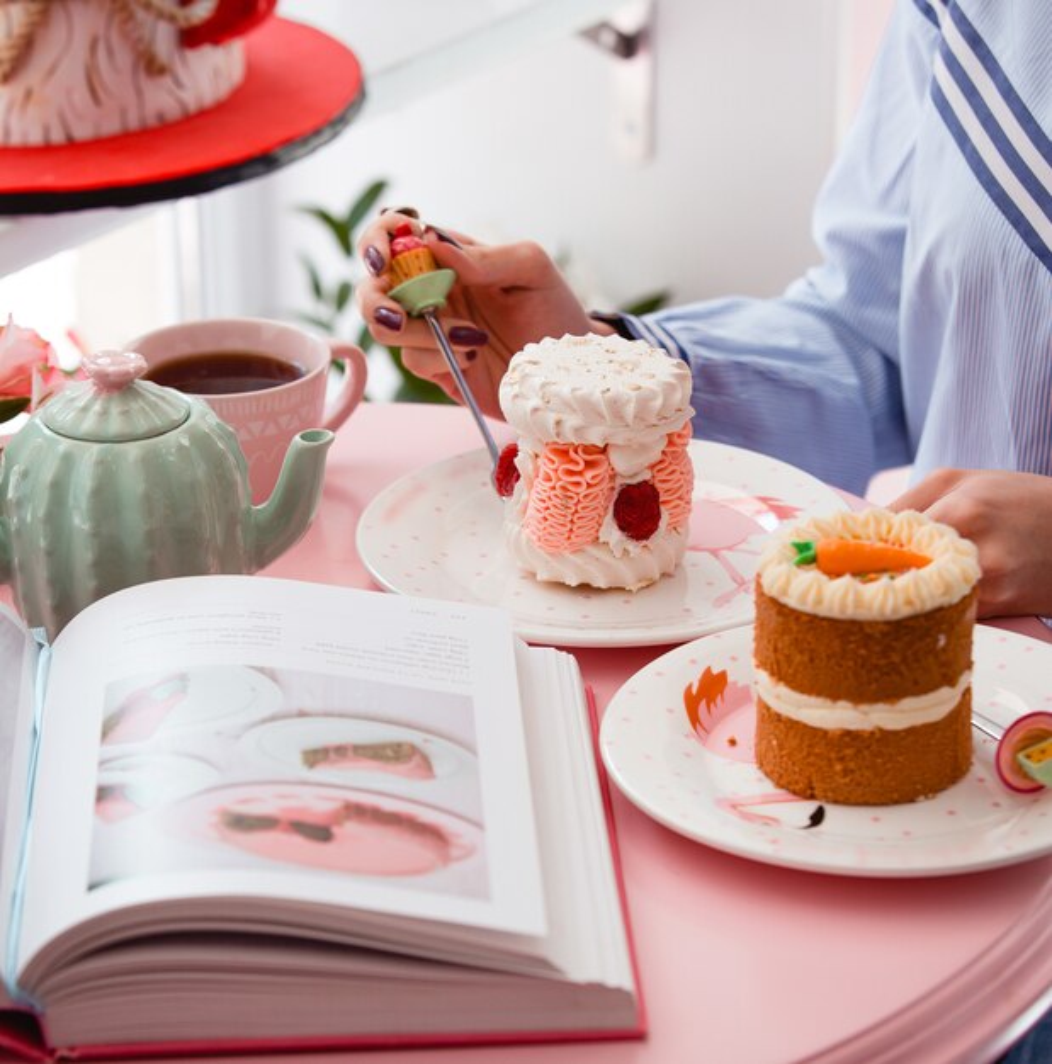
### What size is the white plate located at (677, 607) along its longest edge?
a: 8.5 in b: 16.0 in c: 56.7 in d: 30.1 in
a

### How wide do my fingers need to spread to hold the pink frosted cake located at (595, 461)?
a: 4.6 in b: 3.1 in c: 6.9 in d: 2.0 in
b

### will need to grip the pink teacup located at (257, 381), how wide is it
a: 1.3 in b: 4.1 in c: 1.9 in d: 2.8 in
b

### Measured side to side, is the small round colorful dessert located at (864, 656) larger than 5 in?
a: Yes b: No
b

